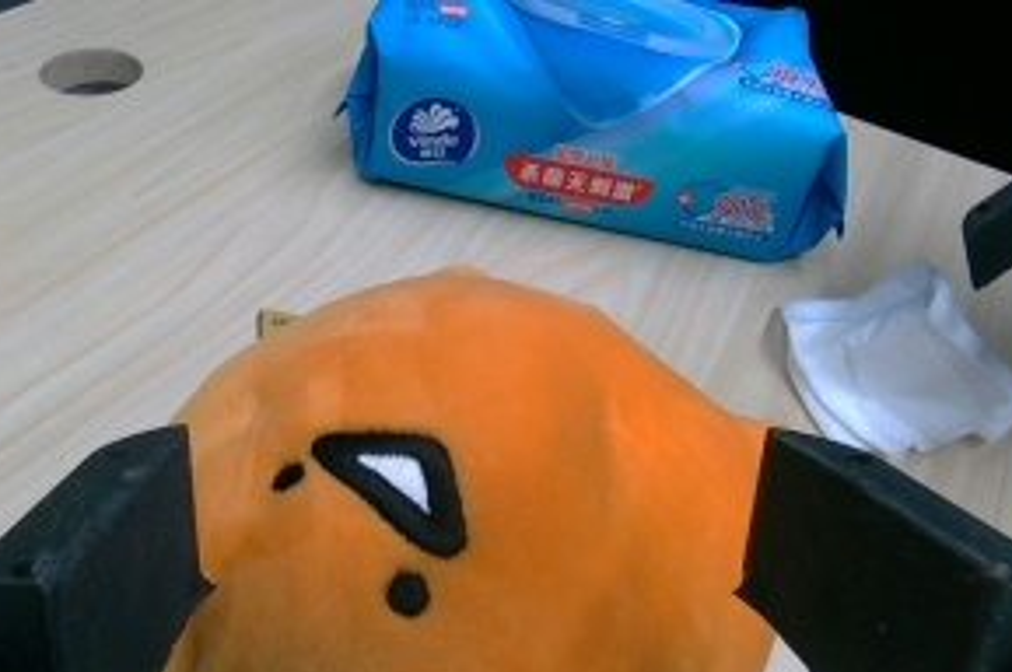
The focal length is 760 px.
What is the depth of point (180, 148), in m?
0.343
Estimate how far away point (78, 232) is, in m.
0.300
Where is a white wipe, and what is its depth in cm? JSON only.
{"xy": [908, 351], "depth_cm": 25.7}
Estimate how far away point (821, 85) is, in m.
0.294
